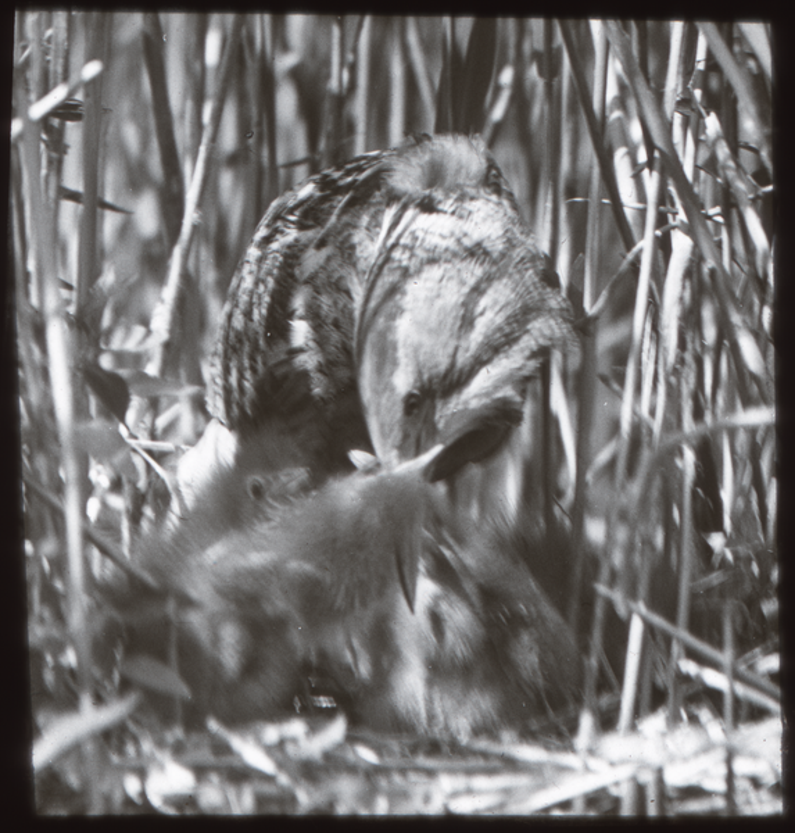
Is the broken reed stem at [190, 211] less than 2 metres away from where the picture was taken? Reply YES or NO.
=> YES
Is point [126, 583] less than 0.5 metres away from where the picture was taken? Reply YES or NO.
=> NO
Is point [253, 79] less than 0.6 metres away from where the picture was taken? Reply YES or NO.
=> NO
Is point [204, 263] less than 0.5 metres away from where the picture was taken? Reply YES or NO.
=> NO
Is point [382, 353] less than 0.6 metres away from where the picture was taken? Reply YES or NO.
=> NO
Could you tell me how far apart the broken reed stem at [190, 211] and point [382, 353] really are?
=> 18.5 centimetres
